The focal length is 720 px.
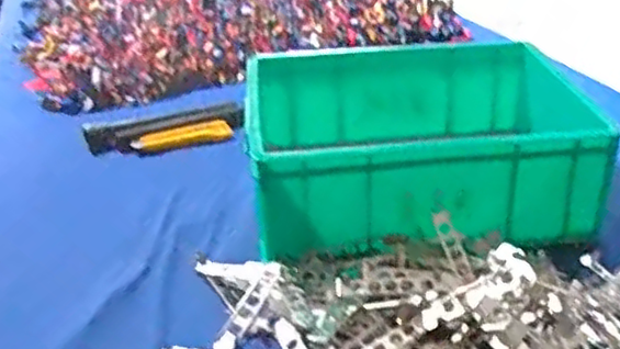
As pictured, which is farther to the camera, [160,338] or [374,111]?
[374,111]

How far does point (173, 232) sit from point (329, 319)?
29.0 cm

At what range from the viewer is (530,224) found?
2.695 feet

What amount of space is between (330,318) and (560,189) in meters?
0.305

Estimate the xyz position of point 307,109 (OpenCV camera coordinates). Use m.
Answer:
(-0.003, -0.095, 1.036)

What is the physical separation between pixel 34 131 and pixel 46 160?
0.376ft

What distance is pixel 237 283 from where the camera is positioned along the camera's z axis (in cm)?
78.8

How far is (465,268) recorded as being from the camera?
2.407 feet

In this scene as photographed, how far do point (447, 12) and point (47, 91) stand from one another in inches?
33.30

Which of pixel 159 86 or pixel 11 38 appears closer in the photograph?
pixel 159 86

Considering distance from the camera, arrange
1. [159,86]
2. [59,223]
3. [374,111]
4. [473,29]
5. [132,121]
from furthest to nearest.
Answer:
[473,29], [159,86], [132,121], [374,111], [59,223]

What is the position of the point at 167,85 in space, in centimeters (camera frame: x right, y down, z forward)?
(-25.7, -16.3, 131.2)

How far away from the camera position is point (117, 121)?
117.9 centimetres

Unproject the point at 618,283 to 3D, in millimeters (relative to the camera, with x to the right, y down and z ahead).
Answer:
(323, 114, 746)

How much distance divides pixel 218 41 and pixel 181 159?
1.435 feet

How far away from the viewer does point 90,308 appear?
783 millimetres

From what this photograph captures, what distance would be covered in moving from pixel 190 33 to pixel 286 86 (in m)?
0.554

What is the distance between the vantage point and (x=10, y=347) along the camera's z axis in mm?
745

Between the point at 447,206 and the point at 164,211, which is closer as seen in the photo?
the point at 447,206

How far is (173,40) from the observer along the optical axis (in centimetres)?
144.5

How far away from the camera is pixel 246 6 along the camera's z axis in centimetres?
167.6

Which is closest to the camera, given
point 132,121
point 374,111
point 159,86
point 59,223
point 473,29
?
point 59,223

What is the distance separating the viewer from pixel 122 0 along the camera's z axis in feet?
5.742
